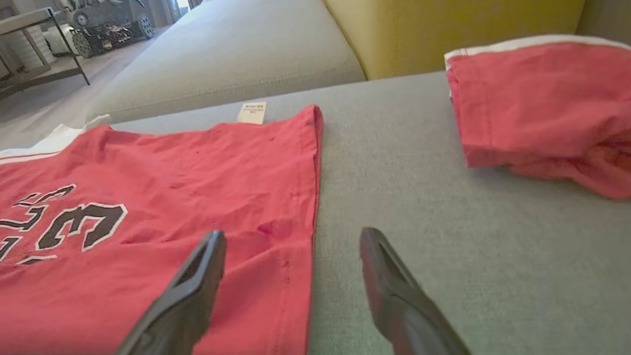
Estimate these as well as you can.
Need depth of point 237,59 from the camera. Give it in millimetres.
Close to 653 mm.
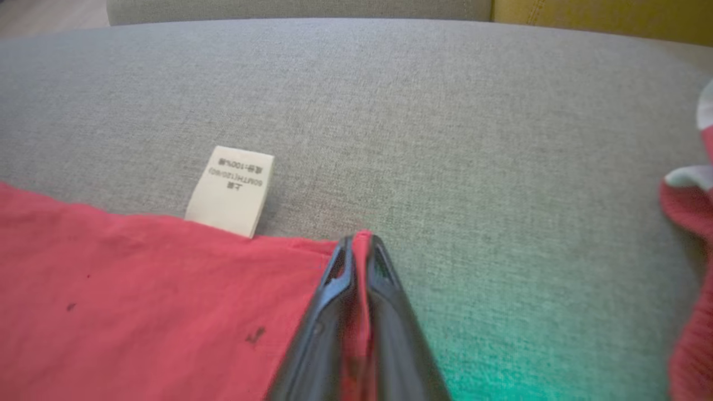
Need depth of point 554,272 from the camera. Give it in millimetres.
Close to 91 mm.
